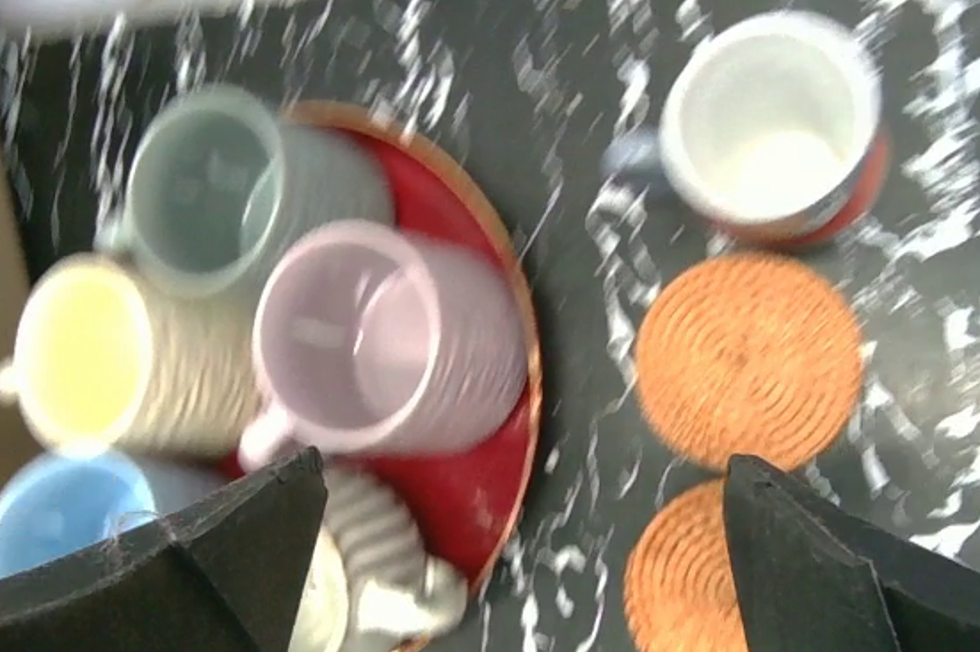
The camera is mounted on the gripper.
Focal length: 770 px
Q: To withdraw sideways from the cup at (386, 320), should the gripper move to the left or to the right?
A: Right.
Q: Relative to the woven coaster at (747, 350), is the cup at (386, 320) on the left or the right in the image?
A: Left.
